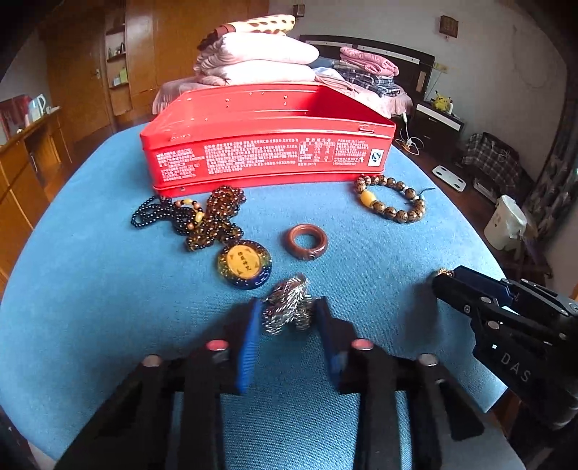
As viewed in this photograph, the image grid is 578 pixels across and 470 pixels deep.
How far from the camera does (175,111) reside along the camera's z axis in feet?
0.743

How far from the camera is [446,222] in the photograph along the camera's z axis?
0.635ft

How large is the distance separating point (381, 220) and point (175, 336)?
18.0cm

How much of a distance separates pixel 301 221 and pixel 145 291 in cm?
12.8

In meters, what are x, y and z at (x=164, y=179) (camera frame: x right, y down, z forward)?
(-0.112, -0.060, 0.172)

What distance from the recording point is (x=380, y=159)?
20.7 centimetres

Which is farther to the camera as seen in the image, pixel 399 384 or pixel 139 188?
pixel 139 188

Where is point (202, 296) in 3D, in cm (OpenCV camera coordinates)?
(-5.3, 3.1, 12.7)

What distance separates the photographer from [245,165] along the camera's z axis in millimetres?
184

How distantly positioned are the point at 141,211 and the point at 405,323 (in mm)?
225

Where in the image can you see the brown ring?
(306, 241)

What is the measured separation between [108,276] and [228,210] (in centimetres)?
11.0

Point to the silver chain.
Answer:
(287, 306)

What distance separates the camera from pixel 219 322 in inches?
4.62

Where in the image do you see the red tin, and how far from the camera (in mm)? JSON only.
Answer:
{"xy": [267, 159], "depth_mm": 185}

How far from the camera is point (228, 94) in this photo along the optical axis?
0.990 ft

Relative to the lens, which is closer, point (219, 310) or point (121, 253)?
point (219, 310)

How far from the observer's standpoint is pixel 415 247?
0.165m

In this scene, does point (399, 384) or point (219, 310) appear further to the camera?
point (219, 310)

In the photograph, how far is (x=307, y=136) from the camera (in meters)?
0.175
